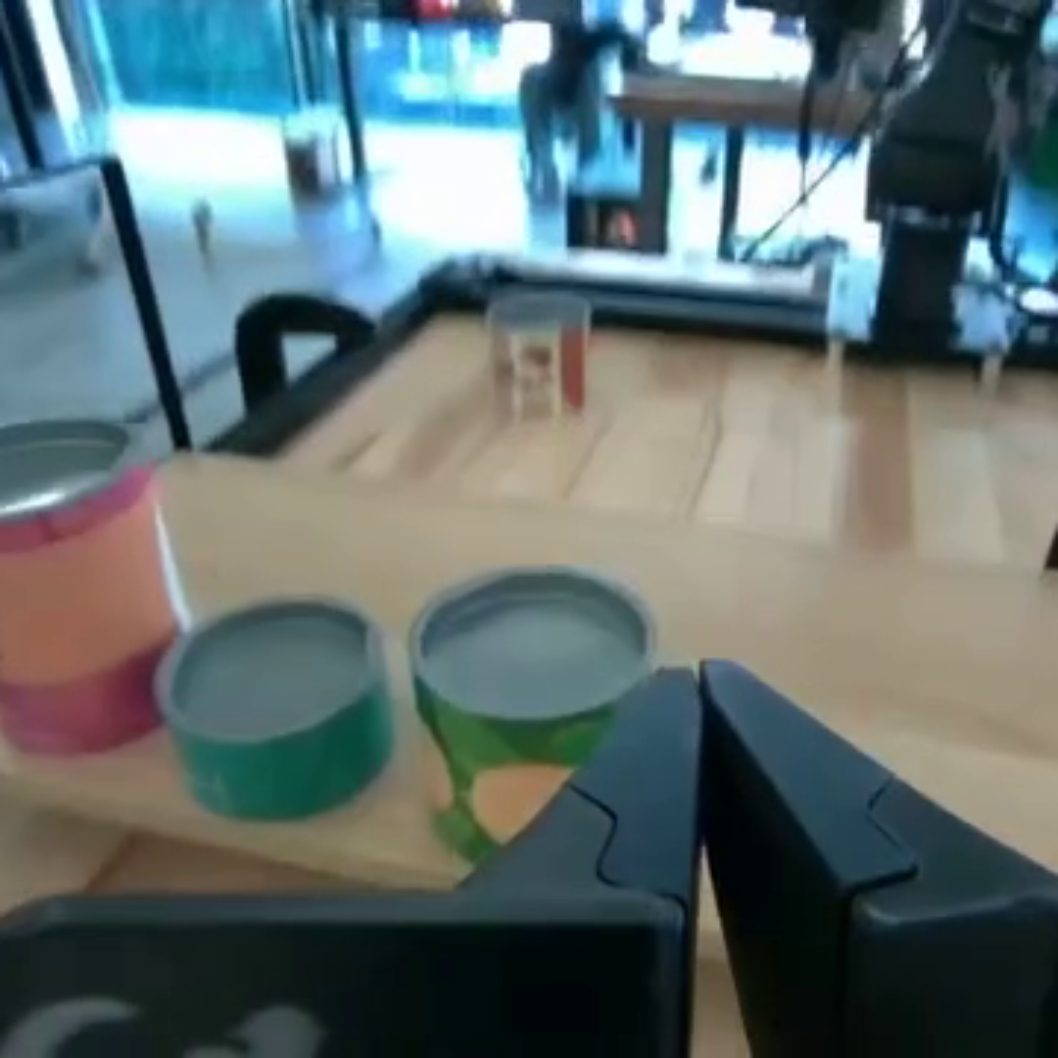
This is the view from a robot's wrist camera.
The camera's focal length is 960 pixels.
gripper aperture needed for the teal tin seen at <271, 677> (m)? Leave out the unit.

0.058

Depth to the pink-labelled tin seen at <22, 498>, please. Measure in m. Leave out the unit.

0.270

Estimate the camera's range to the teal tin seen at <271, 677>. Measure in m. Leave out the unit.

0.282

